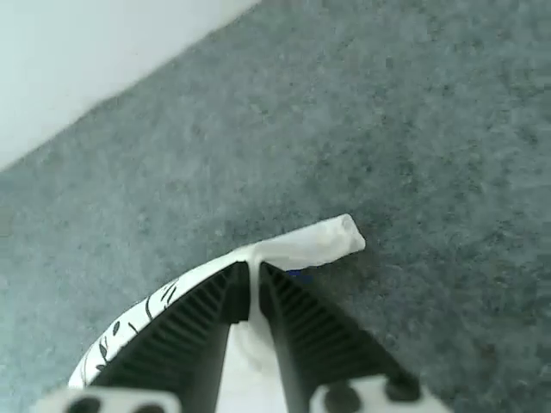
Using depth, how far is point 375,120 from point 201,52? About 17.6 cm apart.
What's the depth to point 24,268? That's 35.3 cm.
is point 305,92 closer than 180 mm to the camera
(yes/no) No
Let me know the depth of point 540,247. Approximately 24.3 cm.
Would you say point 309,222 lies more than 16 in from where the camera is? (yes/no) No
